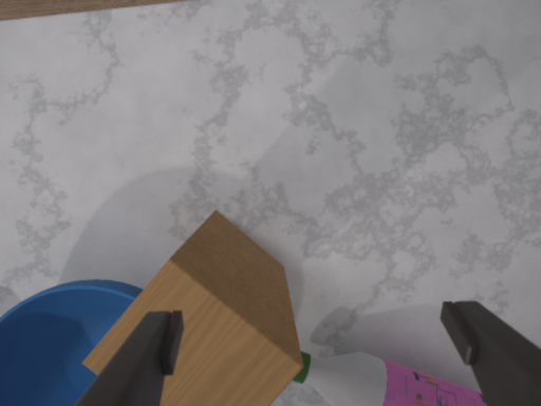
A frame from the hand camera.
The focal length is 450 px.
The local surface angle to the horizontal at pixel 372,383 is 35°.
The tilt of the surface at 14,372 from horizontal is 58°.
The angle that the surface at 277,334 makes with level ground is 90°.
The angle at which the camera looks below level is 84°.
